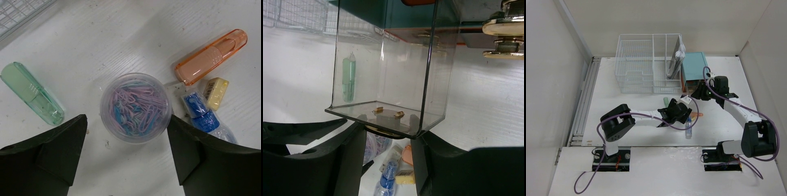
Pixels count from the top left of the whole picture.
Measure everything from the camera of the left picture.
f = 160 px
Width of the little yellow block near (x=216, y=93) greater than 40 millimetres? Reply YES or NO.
NO
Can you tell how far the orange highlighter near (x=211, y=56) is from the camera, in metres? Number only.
0.167
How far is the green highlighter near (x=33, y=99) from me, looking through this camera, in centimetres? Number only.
17.6
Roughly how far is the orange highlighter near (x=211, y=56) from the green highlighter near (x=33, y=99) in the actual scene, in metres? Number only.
0.199
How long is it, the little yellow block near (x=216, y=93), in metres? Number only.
0.032
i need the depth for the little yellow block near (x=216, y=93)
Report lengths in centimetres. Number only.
15.8
